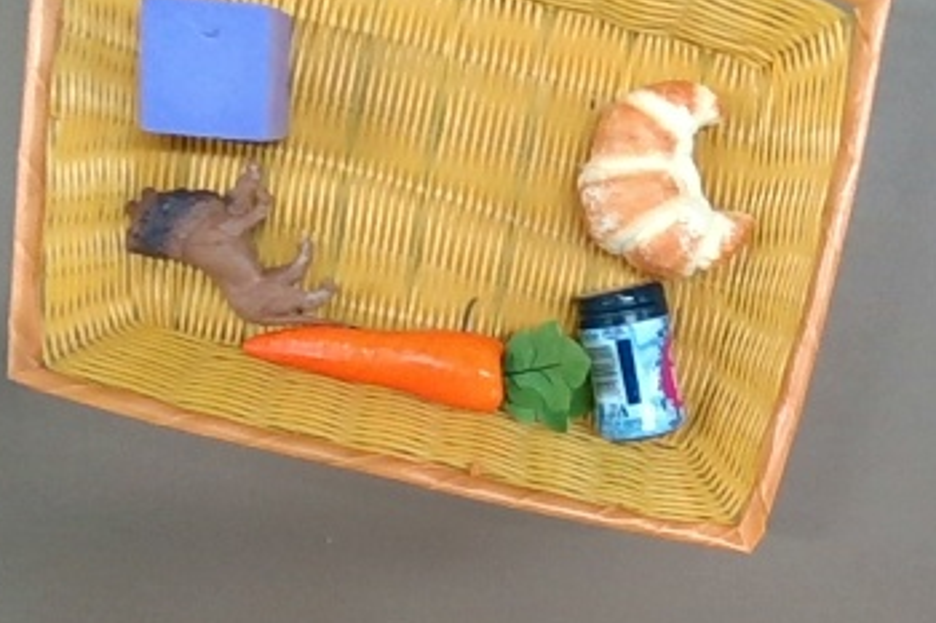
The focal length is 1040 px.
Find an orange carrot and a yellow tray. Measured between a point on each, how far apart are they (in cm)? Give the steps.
Orange carrot: pixel (447, 367), depth ~ 54.3 cm
Yellow tray: pixel (472, 9), depth ~ 53.2 cm
Gap across the image ~ 18.5 cm
Depth gap = 54.3 - 53.2 = 1.1 cm
Distance = sqrt(gap across the image**2 + depth gap**2) = sqrt(18.5**2 + 1.1**2) = 18.5 cm
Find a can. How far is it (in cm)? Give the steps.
Location: (627, 322)
Opposite edges: (620, 290), (641, 438)
Span in pixels = sqrt((641 - 620)**2 + (438 - 290)**2) = 149 px
Actual span ~ 7.7 cm
Depth = focal length * actual span / span in pixels = 1040 * 7.7 / 149 = 53.7 cm
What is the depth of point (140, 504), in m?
0.585
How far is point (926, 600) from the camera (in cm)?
60.5
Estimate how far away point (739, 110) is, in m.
0.543
